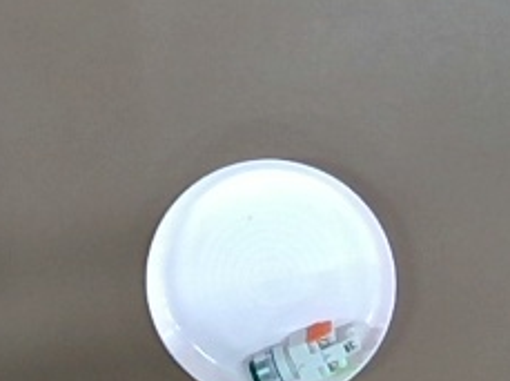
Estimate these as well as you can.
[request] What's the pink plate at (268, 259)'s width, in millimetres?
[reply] Approx. 185 mm
